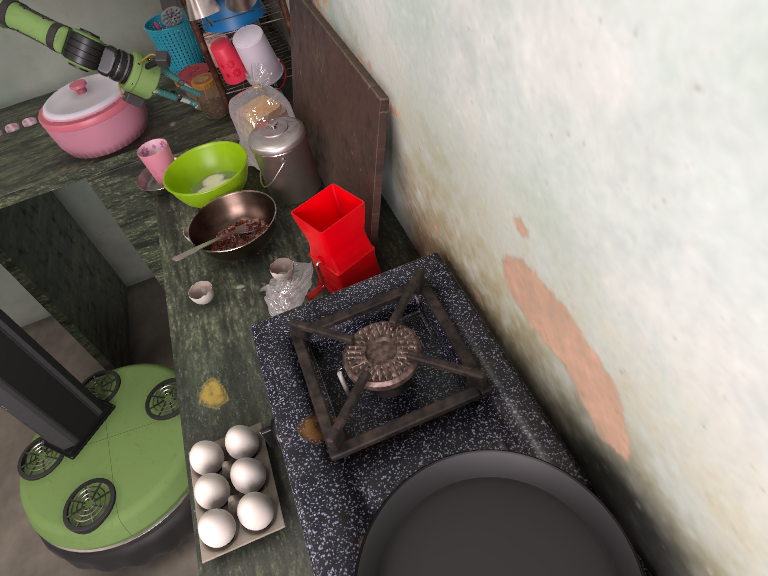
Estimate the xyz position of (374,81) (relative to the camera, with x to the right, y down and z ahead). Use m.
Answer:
(-0.014, -0.296, 0.800)

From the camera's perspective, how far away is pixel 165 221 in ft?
3.878

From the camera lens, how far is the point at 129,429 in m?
1.552

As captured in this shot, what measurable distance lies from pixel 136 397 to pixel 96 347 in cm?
30.3

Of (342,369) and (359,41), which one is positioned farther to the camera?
(359,41)

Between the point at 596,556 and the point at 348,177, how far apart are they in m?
0.704

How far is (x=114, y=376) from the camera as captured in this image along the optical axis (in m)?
1.683

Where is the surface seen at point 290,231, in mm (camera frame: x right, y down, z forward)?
(-183, -110, 1087)

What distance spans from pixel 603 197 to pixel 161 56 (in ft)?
3.372

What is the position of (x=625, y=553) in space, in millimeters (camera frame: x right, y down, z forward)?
(194, 213, 447)

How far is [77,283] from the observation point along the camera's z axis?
1.851 meters

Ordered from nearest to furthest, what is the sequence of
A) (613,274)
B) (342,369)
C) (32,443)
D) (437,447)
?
(613,274), (437,447), (342,369), (32,443)

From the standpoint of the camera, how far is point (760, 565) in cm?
34.0

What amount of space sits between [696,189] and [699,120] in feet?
0.113

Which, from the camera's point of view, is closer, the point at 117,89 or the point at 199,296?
the point at 199,296

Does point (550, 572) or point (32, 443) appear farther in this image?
point (32, 443)

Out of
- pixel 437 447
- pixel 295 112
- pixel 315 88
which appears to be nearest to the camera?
pixel 437 447

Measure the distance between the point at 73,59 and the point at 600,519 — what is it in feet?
3.834

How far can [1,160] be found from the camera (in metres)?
1.497

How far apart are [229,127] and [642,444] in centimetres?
124.7

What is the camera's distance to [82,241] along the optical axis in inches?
80.18

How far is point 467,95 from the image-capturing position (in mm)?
498

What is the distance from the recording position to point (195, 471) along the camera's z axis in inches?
29.75
